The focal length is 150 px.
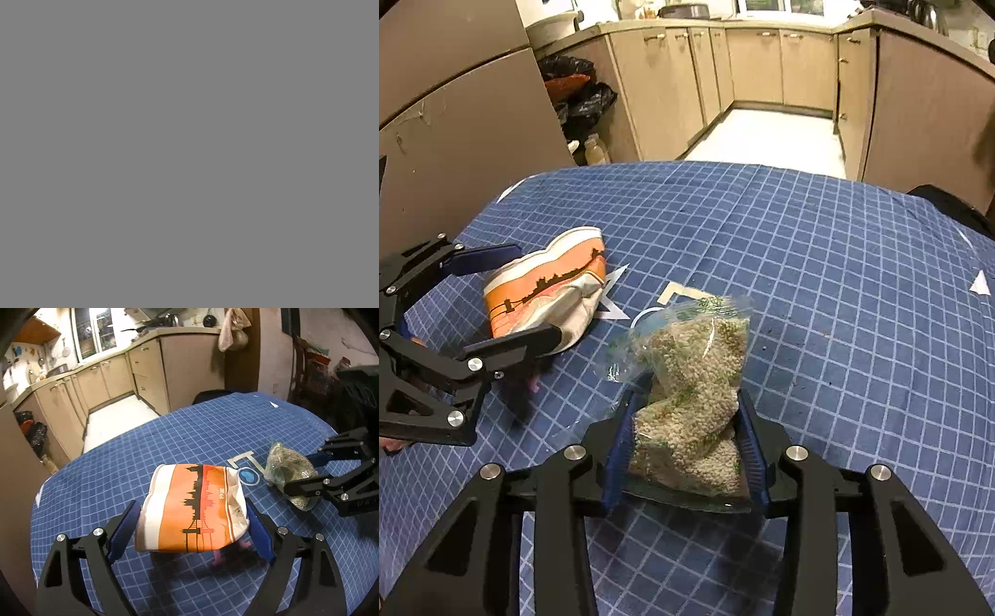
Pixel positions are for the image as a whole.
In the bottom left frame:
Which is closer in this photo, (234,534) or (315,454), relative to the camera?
(234,534)

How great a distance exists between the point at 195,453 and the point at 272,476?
106mm

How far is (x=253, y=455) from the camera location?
0.613 ft

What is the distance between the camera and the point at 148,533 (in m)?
0.093

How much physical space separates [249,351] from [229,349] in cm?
14.2

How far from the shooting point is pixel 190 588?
87 millimetres

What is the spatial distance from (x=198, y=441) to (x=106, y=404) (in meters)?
2.329

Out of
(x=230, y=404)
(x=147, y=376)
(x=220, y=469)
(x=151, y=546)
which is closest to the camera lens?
(x=151, y=546)

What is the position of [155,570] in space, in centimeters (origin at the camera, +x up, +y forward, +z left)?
(-9.2, 9.9, 3.1)

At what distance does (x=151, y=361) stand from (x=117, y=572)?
1.160 meters

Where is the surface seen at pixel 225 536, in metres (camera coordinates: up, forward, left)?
(-0.049, 0.089, -0.024)

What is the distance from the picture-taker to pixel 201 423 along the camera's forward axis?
24.9 centimetres

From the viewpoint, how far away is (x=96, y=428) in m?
1.404

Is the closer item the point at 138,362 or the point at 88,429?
the point at 138,362

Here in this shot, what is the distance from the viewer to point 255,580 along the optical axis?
0.085 meters

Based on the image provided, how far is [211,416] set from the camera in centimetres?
26.3

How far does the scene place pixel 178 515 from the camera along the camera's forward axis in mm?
103
